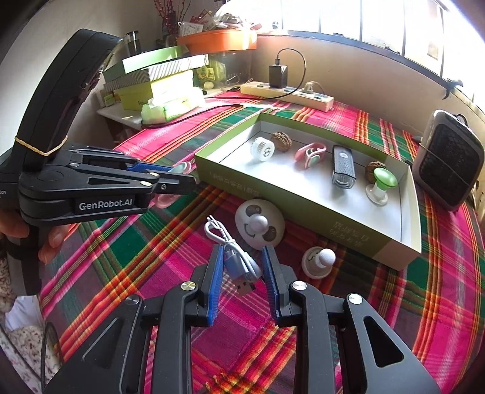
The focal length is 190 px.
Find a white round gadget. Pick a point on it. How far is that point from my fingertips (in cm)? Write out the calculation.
Where the fingertips would meet: pixel (242, 254), depth ≈ 12.9 cm
White round gadget: pixel (260, 222), depth ≈ 14.3 cm
Ahead = object depth − fingertip depth = 14.3 − 12.9 = 1.4 cm
Right of the fingertips ≈ 1.4 cm
Down from the fingertips ≈ -2.2 cm
Total distance = √(ahead² + right² + down²) = √(1.4² + 1.4² + (-2.2)²) = 3.0 cm
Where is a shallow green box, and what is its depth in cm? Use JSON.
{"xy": [389, 245], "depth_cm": 11.2}
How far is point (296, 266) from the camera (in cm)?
14.1
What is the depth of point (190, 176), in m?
0.16
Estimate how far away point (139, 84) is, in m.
0.38
